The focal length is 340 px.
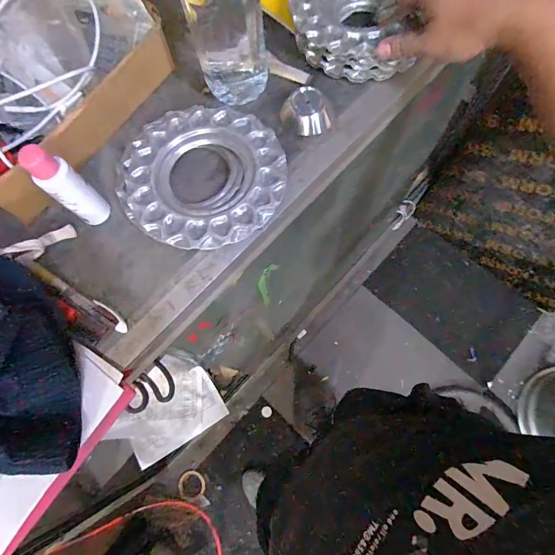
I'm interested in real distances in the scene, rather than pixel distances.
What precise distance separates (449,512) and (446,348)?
1270mm

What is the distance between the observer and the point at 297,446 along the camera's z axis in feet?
4.148

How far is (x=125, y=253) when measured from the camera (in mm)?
359

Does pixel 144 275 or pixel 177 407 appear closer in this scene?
pixel 144 275

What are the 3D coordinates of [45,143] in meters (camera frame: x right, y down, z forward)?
(-0.226, -0.130, 0.328)

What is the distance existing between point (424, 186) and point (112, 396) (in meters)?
1.275

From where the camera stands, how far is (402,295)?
1434 mm

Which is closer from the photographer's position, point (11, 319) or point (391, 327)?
point (11, 319)

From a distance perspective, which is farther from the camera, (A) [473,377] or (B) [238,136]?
(A) [473,377]

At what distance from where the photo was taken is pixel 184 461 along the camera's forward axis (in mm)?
1242

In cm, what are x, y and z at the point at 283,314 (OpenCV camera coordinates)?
(2.3, 14.5, 132.5)

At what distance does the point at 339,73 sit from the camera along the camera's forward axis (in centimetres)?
40.3

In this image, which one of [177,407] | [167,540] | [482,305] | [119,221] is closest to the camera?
[119,221]

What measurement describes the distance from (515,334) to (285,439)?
98.6 centimetres

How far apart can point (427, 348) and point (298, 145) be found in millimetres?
1183

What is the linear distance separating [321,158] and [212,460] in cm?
123.3

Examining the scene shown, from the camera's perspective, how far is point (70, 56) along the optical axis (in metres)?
0.394

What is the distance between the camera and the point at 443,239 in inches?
53.32

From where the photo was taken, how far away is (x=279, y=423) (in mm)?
1281

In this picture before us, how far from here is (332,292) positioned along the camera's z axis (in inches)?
53.05

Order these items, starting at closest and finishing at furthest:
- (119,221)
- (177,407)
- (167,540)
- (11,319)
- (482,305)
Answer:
1. (11,319)
2. (119,221)
3. (177,407)
4. (167,540)
5. (482,305)

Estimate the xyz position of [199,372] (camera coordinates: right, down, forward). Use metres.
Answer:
(-0.183, 0.223, 0.790)

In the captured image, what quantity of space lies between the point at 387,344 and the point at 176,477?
3.046 feet
